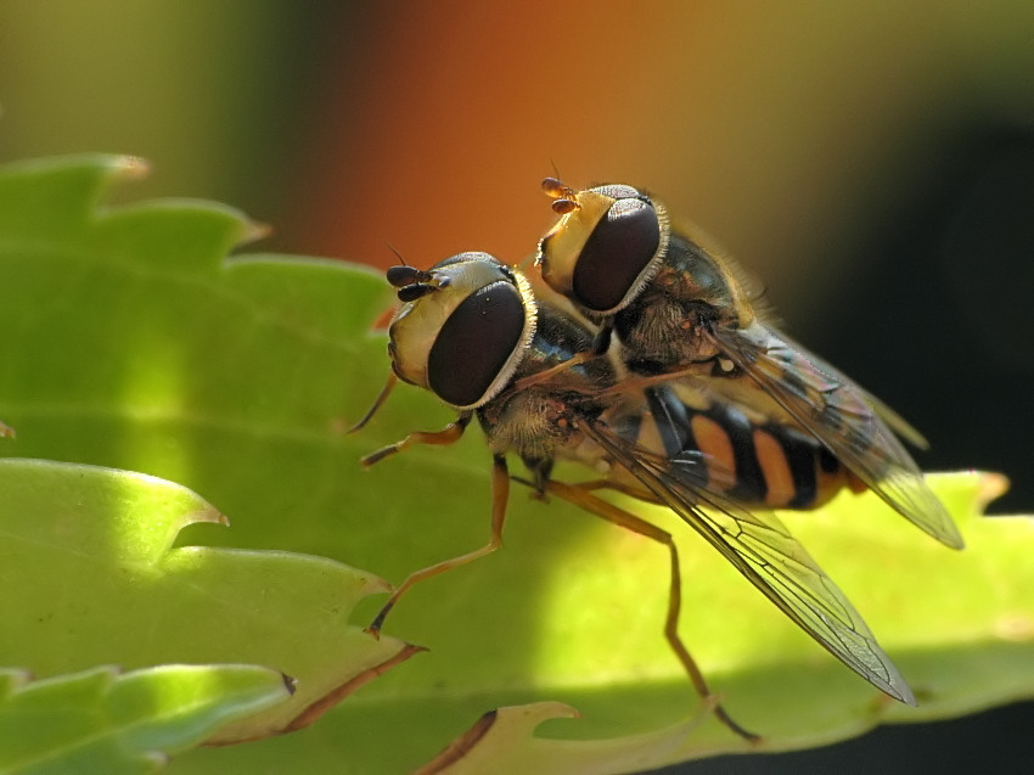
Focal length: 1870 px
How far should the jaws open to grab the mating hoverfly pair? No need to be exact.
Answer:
Just about 9 mm.
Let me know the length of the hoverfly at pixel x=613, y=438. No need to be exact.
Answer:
About 11 mm, I think.
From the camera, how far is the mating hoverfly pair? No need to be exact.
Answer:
I'd say 34 mm.
